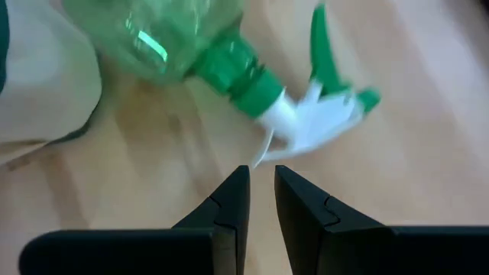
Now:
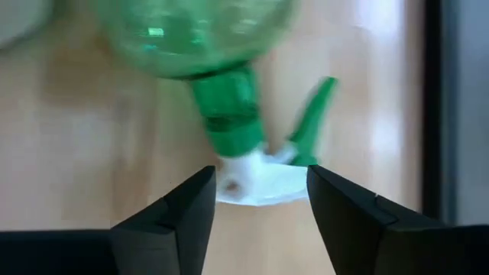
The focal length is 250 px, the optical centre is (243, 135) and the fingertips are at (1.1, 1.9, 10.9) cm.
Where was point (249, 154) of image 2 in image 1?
[275, 105]
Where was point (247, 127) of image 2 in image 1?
[258, 81]
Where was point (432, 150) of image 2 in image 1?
out of view
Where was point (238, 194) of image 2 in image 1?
[288, 147]
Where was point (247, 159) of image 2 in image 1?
[275, 110]
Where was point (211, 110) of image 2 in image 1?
[225, 85]
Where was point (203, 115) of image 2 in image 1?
[224, 94]
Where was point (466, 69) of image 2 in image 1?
out of view
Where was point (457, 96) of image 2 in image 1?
out of view
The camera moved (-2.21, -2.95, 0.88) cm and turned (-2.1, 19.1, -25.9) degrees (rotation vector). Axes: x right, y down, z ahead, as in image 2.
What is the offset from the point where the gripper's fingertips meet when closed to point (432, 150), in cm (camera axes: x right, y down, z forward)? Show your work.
Same point in image 1: out of view, so can't triangulate
Depth: about 20.4 cm
Right of the camera: about 15.7 cm
Down from the camera: about 1.3 cm
From the fingertips = (right, down, depth) - fingertips = (15.7, 1.3, 20.4) - (1.1, 1.9, 10.9) = (14.6, -0.6, 9.5) cm
Would closing now pinch that exact spot? no
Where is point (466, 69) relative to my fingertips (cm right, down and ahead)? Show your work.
Same point in image 1: out of view, so can't triangulate
Depth: about 22.2 cm
Right of the camera: about 20.1 cm
Down from the camera: about -6.0 cm
From the fingertips = (right, down, depth) - fingertips = (20.1, -6.0, 22.2) - (1.1, 1.9, 10.9) = (19.0, -7.9, 11.3) cm
Would closing now pinch that exact spot? no
